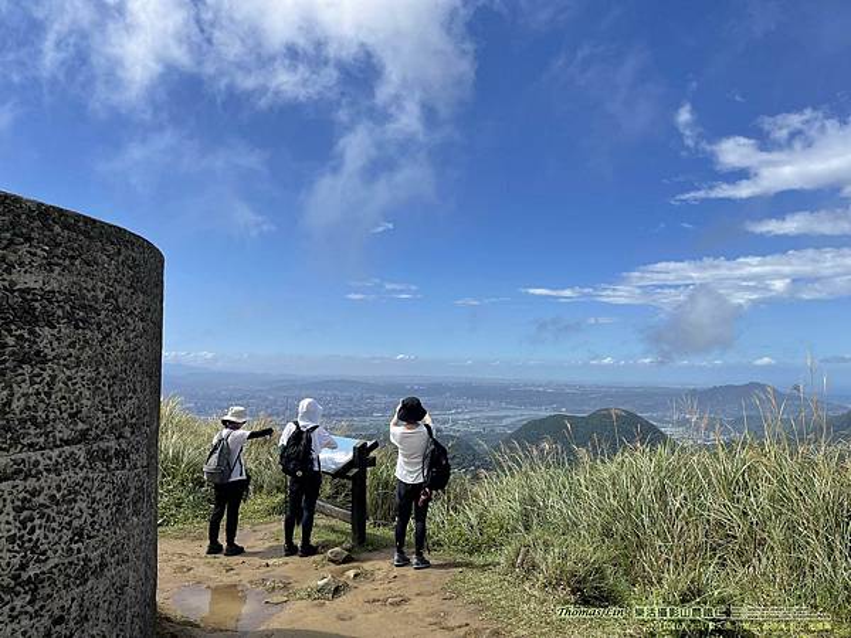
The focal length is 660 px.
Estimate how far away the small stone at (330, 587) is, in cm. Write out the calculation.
Opposite edges: (315, 587), (348, 587)
Physical span ≈ 27.9 cm
Span in the image = 348 - 315 = 33 px
Distance = focal length × physical span / span in the image = 660 × 27.9 / 33 = 558.0 cm
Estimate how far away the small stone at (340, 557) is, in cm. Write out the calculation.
Opposite edges: (325, 556), (352, 556)
Physical span ≈ 26.4 cm
Span in the image = 352 - 325 = 27 px
Distance = focal length × physical span / span in the image = 660 × 26.4 / 27 = 645.3 cm
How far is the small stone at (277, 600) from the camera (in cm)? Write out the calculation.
Opposite edges: (263, 601), (288, 600)
Physical span ≈ 20.5 cm
Span in the image = √((288 - 263)² + (601 - 600)²) = 25 px
Distance = focal length × physical span / span in the image = 660 × 20.5 / 25 = 541.2 cm
